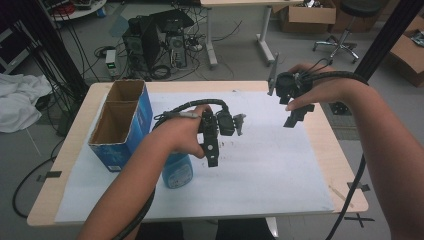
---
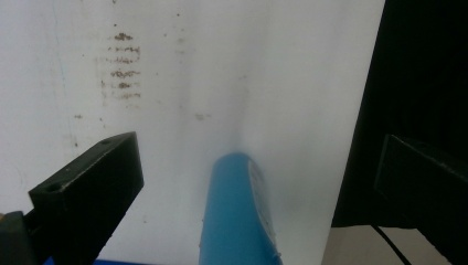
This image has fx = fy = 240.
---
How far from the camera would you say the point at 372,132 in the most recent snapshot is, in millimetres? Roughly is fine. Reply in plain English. The camera sees the point at 372,132 in the most recent snapshot at a depth of 343 millimetres.
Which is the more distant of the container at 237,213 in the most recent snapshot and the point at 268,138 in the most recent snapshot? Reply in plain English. In terms of distance to the camera, between the container at 237,213 in the most recent snapshot and the point at 268,138 in the most recent snapshot the larger belongs to the point at 268,138 in the most recent snapshot.
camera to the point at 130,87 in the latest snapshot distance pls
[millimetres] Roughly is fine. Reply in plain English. Seen from the camera, the point at 130,87 in the latest snapshot lies at a depth of 238 millimetres.
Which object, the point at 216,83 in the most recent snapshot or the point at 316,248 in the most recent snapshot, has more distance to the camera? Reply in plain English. Of the point at 216,83 in the most recent snapshot and the point at 316,248 in the most recent snapshot, the more remote from the camera is the point at 316,248 in the most recent snapshot.
